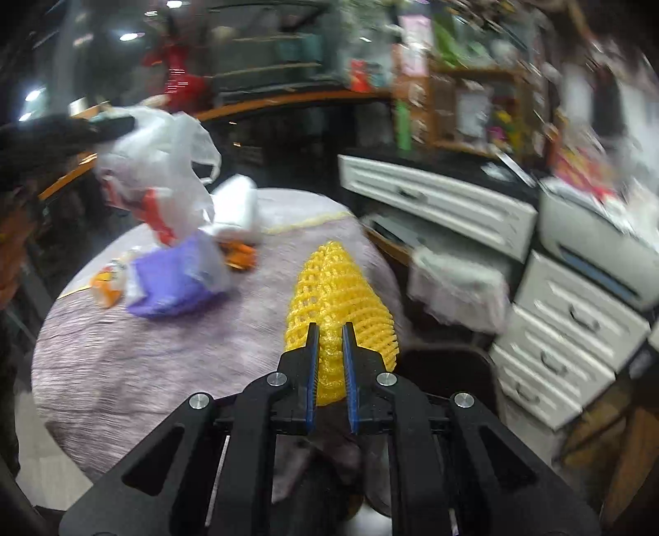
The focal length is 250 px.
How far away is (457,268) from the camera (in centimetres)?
70.2

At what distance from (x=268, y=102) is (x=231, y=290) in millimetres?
760

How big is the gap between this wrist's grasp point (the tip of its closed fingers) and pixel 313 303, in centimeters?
2.2

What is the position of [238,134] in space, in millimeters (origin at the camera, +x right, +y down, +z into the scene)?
(-933, -1352, 2216)

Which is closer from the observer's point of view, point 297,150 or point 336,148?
point 336,148

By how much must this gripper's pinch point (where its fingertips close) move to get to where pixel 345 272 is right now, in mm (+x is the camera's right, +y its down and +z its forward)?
(8, -33, 25)

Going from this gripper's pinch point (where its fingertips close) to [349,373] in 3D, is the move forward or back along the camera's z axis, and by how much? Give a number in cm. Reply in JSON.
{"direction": "back", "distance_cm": 4.5}

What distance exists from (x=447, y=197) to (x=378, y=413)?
72.3 centimetres

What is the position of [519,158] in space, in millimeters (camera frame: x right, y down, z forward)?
(568, -322, 548)

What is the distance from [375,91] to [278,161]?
3.411 ft

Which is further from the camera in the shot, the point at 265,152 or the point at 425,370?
the point at 265,152

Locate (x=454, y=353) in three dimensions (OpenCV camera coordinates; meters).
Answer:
(0.226, 0.156, 0.398)

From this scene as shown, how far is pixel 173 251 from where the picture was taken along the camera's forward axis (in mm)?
298

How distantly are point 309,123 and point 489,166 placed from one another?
4.815ft

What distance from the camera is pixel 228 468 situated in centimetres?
4.1

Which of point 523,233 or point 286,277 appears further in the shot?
point 523,233

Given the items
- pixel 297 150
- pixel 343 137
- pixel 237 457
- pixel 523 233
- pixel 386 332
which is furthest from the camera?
pixel 297 150

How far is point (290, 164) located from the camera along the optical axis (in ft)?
5.922

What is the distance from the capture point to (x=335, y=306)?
139 millimetres

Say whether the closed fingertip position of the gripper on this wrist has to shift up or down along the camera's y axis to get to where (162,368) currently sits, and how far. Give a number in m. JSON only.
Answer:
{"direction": "down", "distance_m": 0.076}

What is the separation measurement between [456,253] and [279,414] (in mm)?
837

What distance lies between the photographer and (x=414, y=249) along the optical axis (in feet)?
2.927

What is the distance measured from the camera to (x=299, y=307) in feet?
0.466

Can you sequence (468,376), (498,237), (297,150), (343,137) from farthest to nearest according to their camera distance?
(297,150)
(343,137)
(498,237)
(468,376)

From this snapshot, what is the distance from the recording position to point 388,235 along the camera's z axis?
1040mm

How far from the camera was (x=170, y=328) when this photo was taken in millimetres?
271

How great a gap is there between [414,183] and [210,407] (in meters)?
0.811
